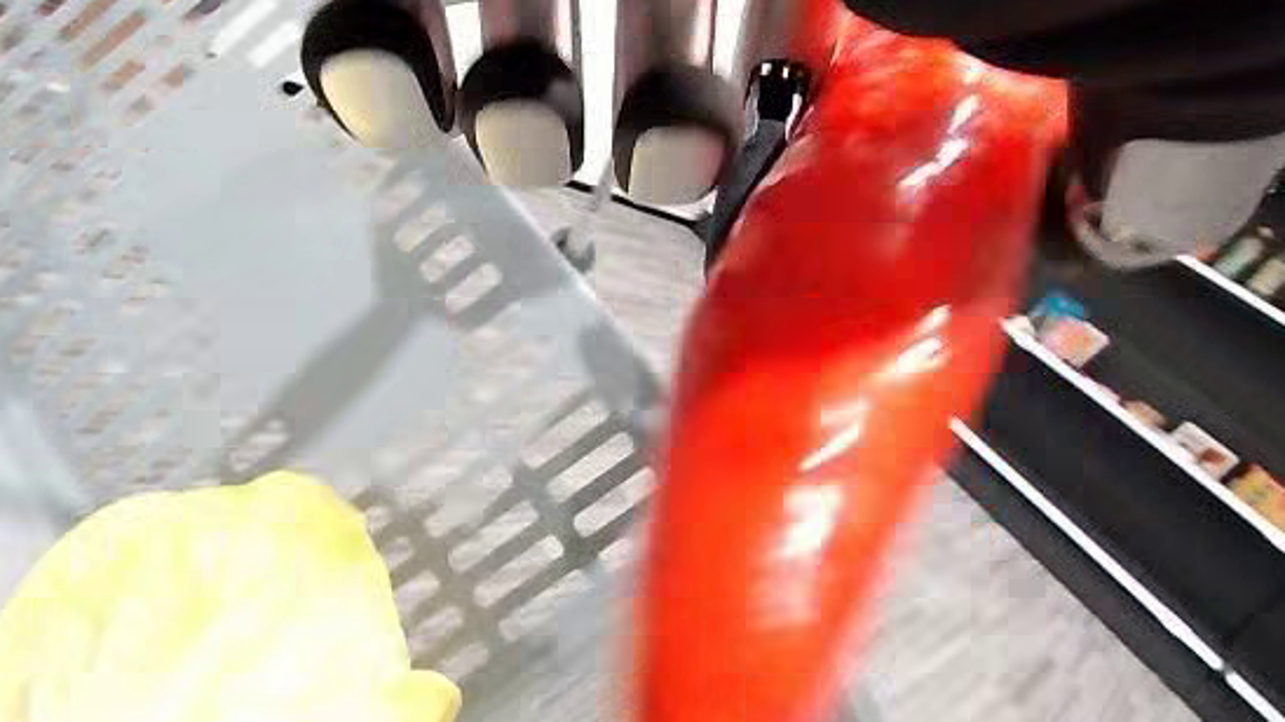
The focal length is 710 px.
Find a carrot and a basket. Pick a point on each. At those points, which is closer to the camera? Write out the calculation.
Carrot: at (831, 404), depth: about 7.7 cm
Basket: at (59, 50), depth: about 24.4 cm
Comparison: 7.7 < 24.4
Closer: carrot
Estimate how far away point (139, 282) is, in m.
0.241
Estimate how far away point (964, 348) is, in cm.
8.2
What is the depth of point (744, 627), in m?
0.076
